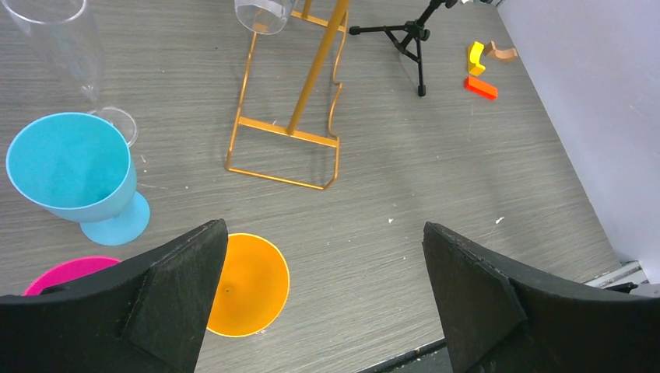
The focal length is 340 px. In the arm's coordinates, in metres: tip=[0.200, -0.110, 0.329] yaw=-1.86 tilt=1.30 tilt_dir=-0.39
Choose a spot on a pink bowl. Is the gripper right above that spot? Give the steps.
Pink bowl: pixel (71, 270)
Where the gripper would land: (245, 292)
Offset right in the picture ≈ -0.140 m
Offset up in the picture ≈ -0.001 m
Picture right, in the arm's axes = (cos(yaw), sin(yaw)) = (cos(-1.86), sin(-1.86)) = (-0.285, -0.958)
Picture up, in the arm's axes = (-sin(yaw), cos(yaw)) = (0.958, -0.285)
Move = offset right × picture right + offset up × picture up = -0.140 × (-0.285, -0.958) + (-0.001) × (0.958, -0.285) = (0.039, 0.134) m
Goal = tip + move = (0.200, -0.110) + (0.039, 0.134) = (0.239, 0.024) m
Distance to move = √(0.039² + 0.134²) = 0.140 m
Lined up (within 0.02 m)? 0.140 ≥ 0.02, so no
